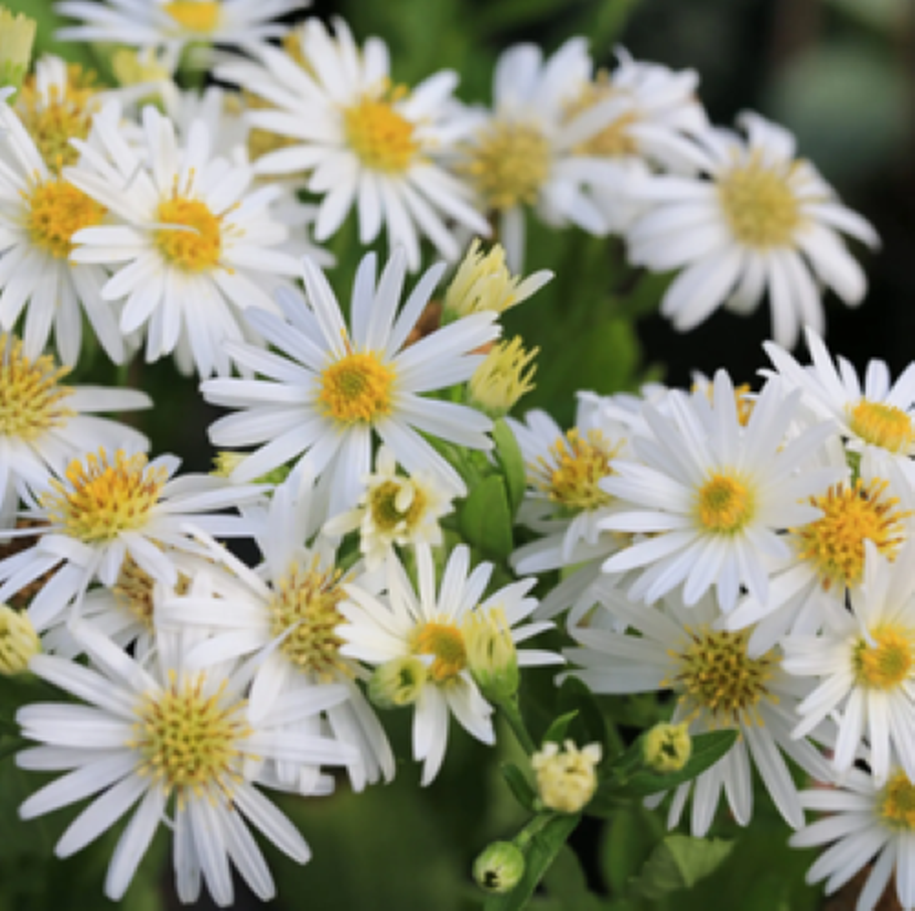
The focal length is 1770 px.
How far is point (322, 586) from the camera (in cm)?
17.1
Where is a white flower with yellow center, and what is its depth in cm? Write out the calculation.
Location: (288, 628)
Endpoints: (247, 507), (357, 789)
Apparent size = sqrt((357 - 247)^2 + (789 - 507)^2) = 303 px
Actual size ≈ 2.9 cm
Depth = focal length * actual size / apparent size = 1770 * 2.9 / 303 = 16.9 cm
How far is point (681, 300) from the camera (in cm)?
23.9
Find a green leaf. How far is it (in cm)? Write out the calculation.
Location: (679, 864)
Endpoints: (632, 889), (732, 842)
Apparent size = sqrt((732 - 632)^2 + (889 - 842)^2) = 110 px
Actual size ≈ 1.1 cm
Depth = focal length * actual size / apparent size = 1770 * 1.1 / 110 = 17.7 cm
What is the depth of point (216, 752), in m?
0.164
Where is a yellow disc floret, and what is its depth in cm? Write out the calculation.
Location: (105, 496)
Endpoints: (48, 516), (167, 474)
Apparent size = sqrt((167 - 48)^2 + (516 - 474)^2) = 126 px
Actual size ≈ 1.2 cm
Depth = focal length * actual size / apparent size = 1770 * 1.2 / 126 = 16.9 cm
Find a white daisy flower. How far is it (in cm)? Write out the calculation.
Location: (171, 763)
Endpoints: (24, 708), (306, 847)
Apparent size = sqrt((306 - 24)^2 + (847 - 708)^2) = 314 px
Actual size ≈ 2.9 cm
Depth = focal length * actual size / apparent size = 1770 * 2.9 / 314 = 16.3 cm
